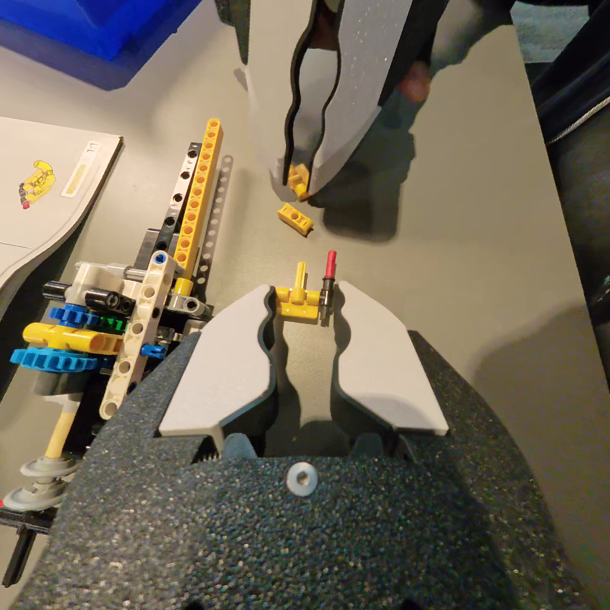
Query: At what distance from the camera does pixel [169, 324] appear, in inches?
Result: 5.3 in
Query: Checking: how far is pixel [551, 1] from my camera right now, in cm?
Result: 21.8 cm
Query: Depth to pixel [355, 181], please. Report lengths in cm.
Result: 17.3 cm
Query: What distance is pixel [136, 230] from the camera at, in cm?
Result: 16.4 cm
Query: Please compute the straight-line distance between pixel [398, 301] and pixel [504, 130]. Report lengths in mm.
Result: 154 mm
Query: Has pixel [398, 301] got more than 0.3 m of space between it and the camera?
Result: no
